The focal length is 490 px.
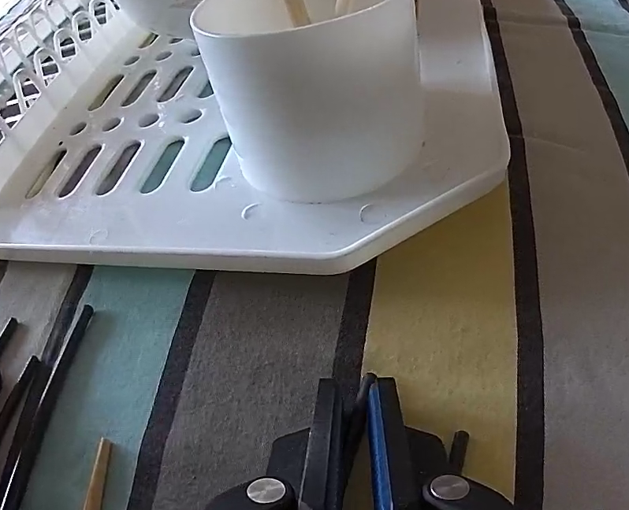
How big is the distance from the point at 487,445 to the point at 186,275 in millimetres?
109

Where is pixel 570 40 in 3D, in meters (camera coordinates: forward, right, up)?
(0.223, 0.139, 0.121)

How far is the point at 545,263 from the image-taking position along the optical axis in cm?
14.4

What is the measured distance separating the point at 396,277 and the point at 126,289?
0.093m

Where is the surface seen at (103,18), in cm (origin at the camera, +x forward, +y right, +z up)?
(32.0, -16.6, 18.4)

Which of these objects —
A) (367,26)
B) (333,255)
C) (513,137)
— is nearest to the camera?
(367,26)

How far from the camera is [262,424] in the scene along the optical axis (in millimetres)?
127

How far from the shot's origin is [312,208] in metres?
0.152

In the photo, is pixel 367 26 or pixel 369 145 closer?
pixel 367 26

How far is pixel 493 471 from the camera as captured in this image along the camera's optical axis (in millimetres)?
110

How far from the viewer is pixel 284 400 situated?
0.131m

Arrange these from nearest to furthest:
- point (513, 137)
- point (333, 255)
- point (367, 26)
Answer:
point (367, 26), point (333, 255), point (513, 137)

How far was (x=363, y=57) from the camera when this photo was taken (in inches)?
4.65

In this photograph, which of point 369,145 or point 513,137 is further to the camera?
point 513,137

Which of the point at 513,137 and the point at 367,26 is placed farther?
the point at 513,137

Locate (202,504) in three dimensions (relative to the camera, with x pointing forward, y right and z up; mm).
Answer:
(115, -31, -66)

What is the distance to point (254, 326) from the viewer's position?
0.479 ft

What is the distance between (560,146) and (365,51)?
0.341 feet

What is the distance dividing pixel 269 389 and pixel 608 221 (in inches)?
5.06

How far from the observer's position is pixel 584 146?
17.3 cm

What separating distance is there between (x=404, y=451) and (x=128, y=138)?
0.595 ft

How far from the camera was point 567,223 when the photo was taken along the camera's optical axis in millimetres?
152

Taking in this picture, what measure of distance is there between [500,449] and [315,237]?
80 millimetres
